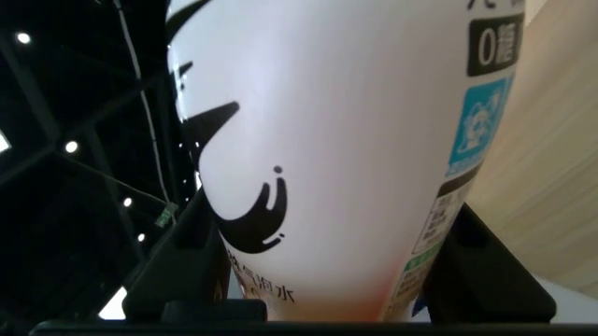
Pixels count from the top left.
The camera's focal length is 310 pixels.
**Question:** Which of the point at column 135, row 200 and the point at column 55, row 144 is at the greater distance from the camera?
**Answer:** the point at column 135, row 200

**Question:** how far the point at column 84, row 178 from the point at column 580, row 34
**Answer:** 384 cm

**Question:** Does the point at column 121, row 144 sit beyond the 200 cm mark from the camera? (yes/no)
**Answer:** yes

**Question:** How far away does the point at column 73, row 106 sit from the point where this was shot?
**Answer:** 288 cm

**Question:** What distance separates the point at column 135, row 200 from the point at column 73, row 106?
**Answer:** 134 cm

